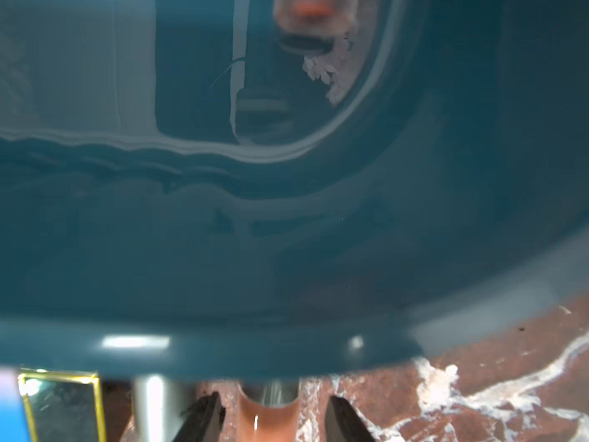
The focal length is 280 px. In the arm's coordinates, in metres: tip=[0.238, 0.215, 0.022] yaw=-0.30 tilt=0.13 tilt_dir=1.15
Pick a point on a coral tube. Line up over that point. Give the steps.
Coral tube: at (266, 429)
Where the gripper would land: (274, 407)
Offset right in the picture: about -0.003 m
Offset up in the picture: about -0.004 m
Picture right, in the arm's axes = (cos(yaw), sin(yaw)) = (cos(-0.30), sin(-0.30)) = (0.955, -0.296)
Picture up, in the arm's axes = (-sin(yaw), cos(yaw)) = (0.296, 0.955)
Move = offset right * picture right + offset up * picture up = -0.003 * (0.955, -0.296) + (-0.004) * (0.296, 0.955) = (-0.004, -0.003) m
Goal = tip + move = (0.238, 0.215) + (-0.004, -0.003) = (0.234, 0.212) m
Length of the move = sqrt((-0.004)^2 + (-0.003)^2) = 0.005 m
Lined up to begin with (within 0.02 m)? 0.005 < 0.02, so yes
